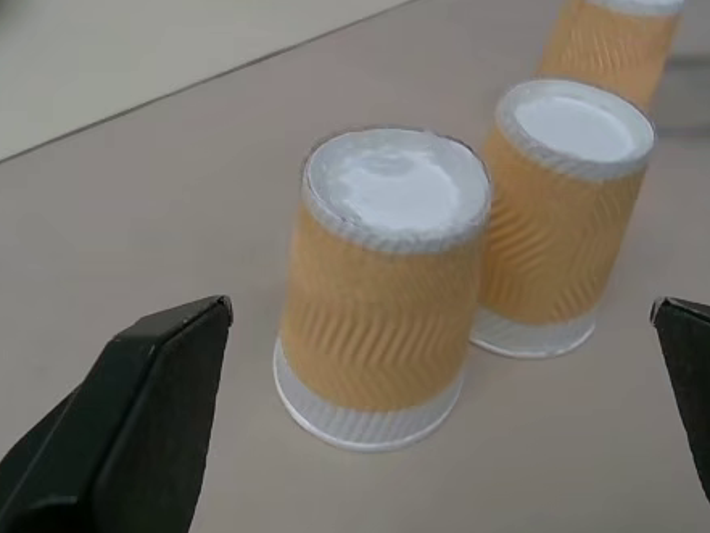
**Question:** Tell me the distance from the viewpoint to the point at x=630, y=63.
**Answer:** Depth: 29.7 cm.

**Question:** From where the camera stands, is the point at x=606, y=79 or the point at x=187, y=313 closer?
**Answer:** It looks like the point at x=187, y=313 is nearer.

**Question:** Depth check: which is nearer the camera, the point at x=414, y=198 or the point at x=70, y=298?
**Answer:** Pretty sure it's the point at x=414, y=198.

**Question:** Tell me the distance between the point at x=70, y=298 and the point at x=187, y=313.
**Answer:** approx 17.5 cm

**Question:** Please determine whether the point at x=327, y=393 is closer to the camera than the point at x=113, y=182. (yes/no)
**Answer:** yes

